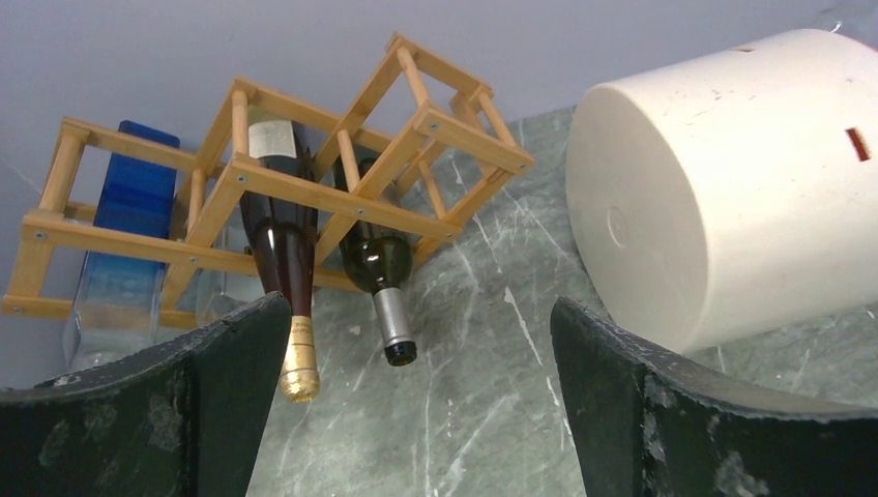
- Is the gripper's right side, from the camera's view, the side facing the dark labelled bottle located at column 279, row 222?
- No.
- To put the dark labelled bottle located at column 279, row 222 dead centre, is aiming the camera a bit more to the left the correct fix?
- Yes.
